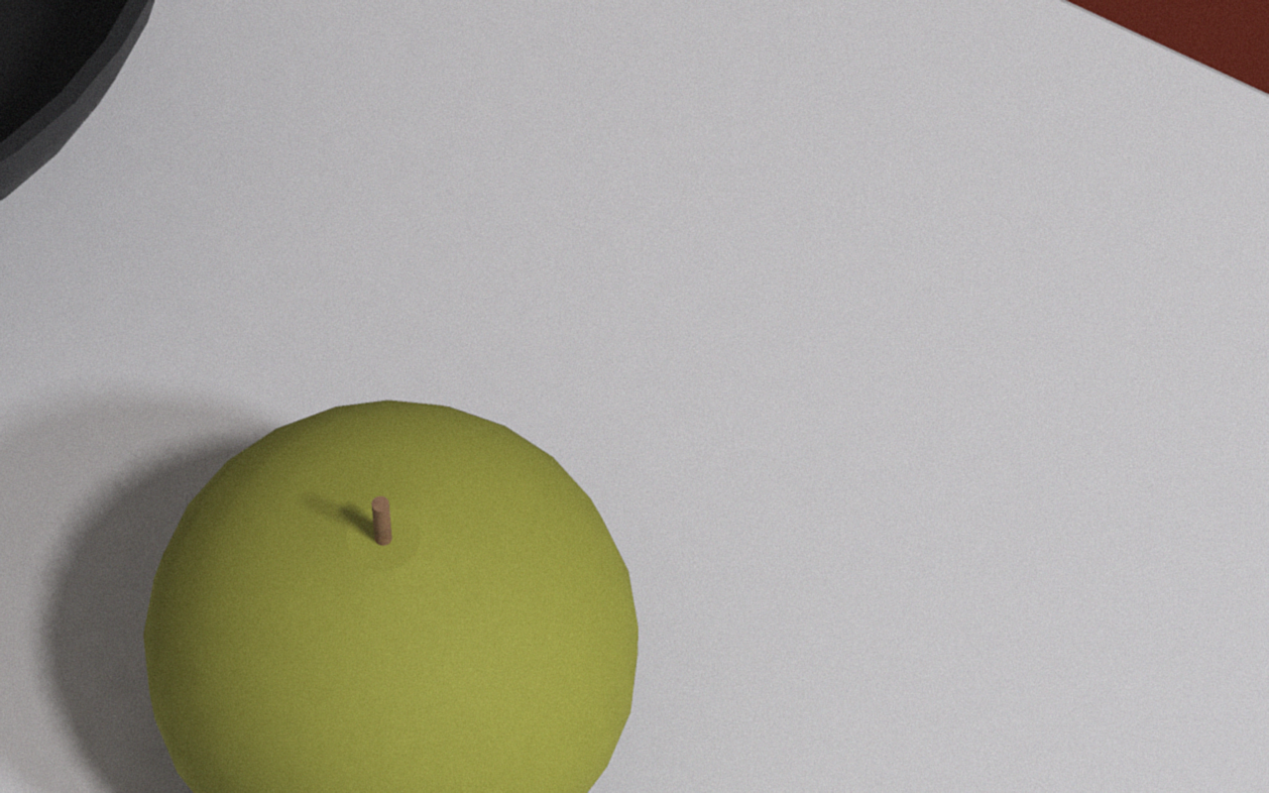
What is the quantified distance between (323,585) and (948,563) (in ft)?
0.403

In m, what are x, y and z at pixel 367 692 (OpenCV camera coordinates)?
(-0.038, 0.042, 0.579)

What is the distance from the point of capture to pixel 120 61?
65.3 cm

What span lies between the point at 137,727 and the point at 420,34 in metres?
0.139

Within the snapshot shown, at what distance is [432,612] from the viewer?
1.906 ft

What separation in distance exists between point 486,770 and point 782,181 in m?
0.151

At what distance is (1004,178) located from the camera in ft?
2.290

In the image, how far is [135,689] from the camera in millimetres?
648

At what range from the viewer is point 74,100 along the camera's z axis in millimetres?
642

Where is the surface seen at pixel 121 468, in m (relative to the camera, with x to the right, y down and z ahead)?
(-0.083, 0.012, 0.668)

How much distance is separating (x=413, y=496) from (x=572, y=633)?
0.030 m

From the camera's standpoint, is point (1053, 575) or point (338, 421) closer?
point (338, 421)

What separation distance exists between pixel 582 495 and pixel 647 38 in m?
0.128

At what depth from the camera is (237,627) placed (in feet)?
1.918

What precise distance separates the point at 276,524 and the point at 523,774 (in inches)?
1.98

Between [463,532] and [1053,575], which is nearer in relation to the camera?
[463,532]

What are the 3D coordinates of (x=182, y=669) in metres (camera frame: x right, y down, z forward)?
(-0.065, 0.039, 0.592)

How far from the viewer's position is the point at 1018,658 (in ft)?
2.140

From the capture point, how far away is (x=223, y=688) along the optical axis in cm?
58.6

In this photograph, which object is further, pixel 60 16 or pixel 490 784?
pixel 60 16

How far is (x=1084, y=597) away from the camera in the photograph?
0.658 metres
